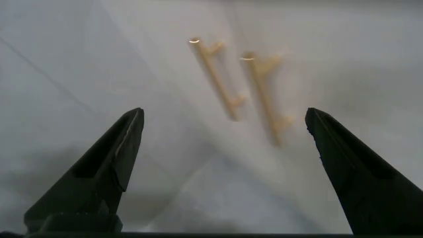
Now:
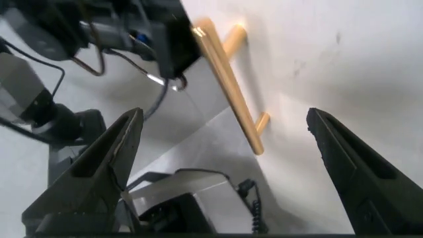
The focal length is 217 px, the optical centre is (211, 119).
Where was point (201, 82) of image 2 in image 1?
[169, 152]
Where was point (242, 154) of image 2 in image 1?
[225, 216]
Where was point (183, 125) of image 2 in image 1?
[159, 196]
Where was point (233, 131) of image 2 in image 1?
[210, 193]
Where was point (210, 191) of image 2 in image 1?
out of view
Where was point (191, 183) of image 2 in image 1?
out of view
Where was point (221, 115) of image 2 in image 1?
[196, 176]
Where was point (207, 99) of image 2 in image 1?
[178, 166]
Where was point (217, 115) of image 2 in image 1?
[192, 177]
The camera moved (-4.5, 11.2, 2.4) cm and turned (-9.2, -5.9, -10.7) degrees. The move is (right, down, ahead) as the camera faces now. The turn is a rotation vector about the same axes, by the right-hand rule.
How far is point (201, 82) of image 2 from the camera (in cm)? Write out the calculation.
Same point in image 1: (169, 152)
Lens distortion: small
Corrected for the turn = (169, 152) rotated by (9.2, 5.9, 10.7) degrees = (190, 111)
Shift in y = 111 − 82 = 29 px
Pixels from centre = 111 − 119 = -8 px
Depth = (focal length × move down − pixels from centre × move ahead) / shift = (217 × 11.2 − (-8) × 2.4) / 29 = (2430.4 − (-19.2)) / 29 = 2449.6 / 29 = 84.5 cm
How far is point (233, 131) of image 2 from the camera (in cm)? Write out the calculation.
Same point in image 1: (210, 193)
Lens distortion: small
Corrected for the turn = (210, 193) rotated by (9.2, 5.9, 10.7) degrees = (222, 157)
Shift in y = 157 − 131 = 26 px
Pixels from centre = 157 − 119 = 38 px
Depth = (focal length × move down − pixels from centre × move ahead) / shift = (217 × 11.2 − 38 × 2.4) / 26 = (2430.4 − 91.2) / 26 = 2339.2 / 26 = 90.0 cm
